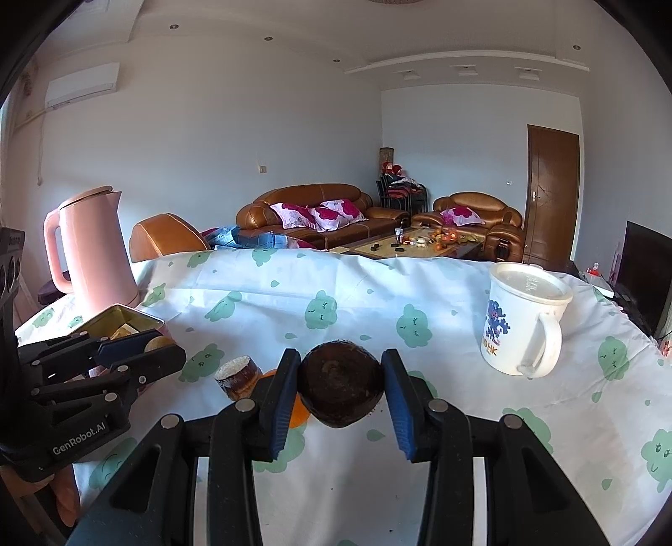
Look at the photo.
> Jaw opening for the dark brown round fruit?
4 centimetres.
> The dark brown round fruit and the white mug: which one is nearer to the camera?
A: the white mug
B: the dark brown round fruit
B: the dark brown round fruit
